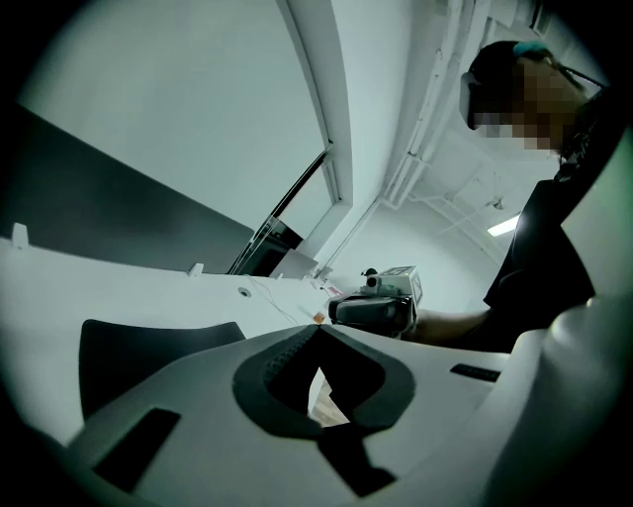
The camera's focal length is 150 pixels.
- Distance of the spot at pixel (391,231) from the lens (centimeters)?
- 287 centimeters
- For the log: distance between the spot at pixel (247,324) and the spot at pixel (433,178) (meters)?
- 3.51 meters
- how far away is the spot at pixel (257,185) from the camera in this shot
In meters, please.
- 0.67 meters
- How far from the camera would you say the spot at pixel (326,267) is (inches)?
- 83 inches
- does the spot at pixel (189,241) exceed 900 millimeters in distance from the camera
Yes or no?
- No
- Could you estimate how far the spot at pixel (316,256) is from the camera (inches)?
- 68 inches
